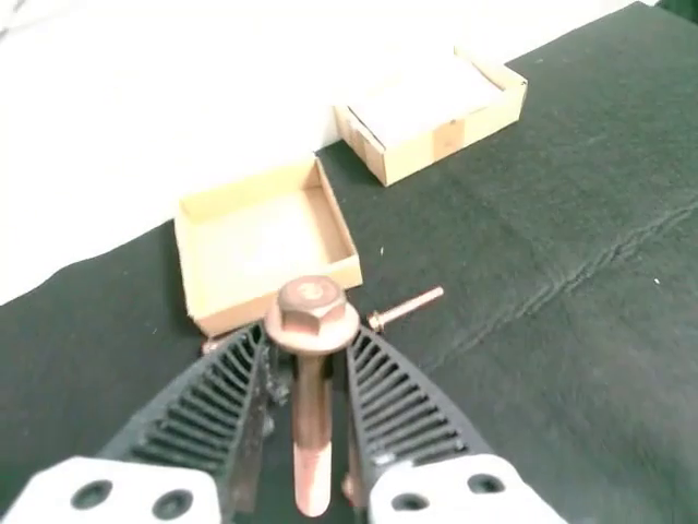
i need the depth for the surface at 635,56
I need it in cm.
Answer:
62.4 cm
i need the depth for the copper bolt at 311,436
I need it in cm.
Answer:
13.5 cm
i need the depth for the surface at 597,183
I need it in cm.
Answer:
50.6 cm
i need the depth for the surface at 289,106
I need it in cm.
Answer:
55.6 cm
i need the depth for the surface at 47,252
I need it in cm.
Answer:
50.1 cm
i need the depth for the surface at 248,22
I need it in cm.
Answer:
47.1 cm
The surface at 346,50 and the surface at 33,46: which one is nearer to the camera?
Answer:
the surface at 33,46
If you stretched a string from the copper bolt at 311,436 straight to the surface at 33,46, how long would it be in cm?
Answer:
39.5 cm
